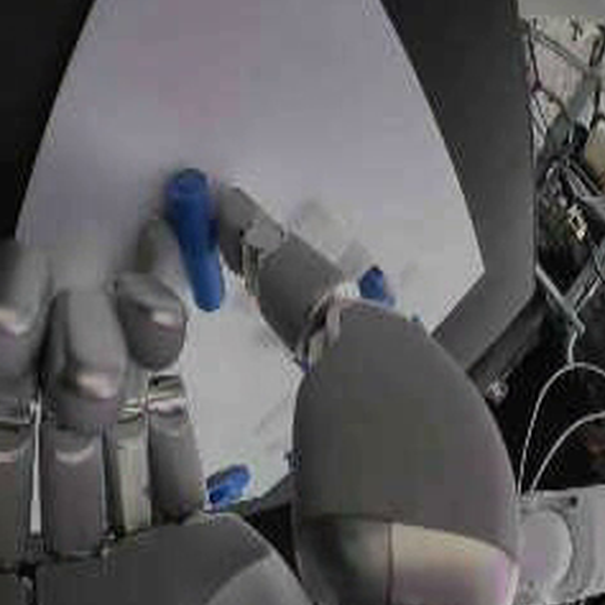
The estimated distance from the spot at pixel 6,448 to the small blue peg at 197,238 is 8.2 centimetres.
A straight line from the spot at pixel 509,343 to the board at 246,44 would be 161.1 centimetres long.
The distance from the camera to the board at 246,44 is 9.6 centimetres.
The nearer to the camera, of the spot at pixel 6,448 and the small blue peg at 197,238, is the spot at pixel 6,448.
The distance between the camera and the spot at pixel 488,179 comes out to 24.3 centimetres.
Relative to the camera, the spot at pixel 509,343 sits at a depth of 139.8 centimetres.
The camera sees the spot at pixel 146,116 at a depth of 9.1 centimetres.
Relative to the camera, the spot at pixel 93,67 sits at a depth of 7.3 centimetres.
